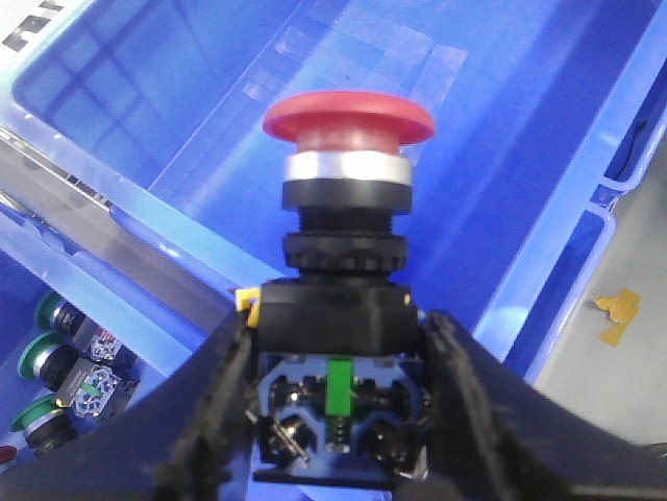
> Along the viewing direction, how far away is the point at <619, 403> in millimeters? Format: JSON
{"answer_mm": 1090}
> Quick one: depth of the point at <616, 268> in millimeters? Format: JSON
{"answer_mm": 1197}
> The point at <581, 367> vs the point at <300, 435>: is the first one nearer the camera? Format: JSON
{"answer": false}
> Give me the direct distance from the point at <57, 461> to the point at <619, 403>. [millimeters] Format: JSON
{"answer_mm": 1255}
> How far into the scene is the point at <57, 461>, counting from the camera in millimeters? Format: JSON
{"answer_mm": 65}
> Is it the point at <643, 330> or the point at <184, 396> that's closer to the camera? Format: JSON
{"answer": "point at <184, 396>"}
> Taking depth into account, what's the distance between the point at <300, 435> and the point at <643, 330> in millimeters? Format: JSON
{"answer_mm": 1246}
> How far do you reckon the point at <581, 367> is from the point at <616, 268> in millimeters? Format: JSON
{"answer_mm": 251}
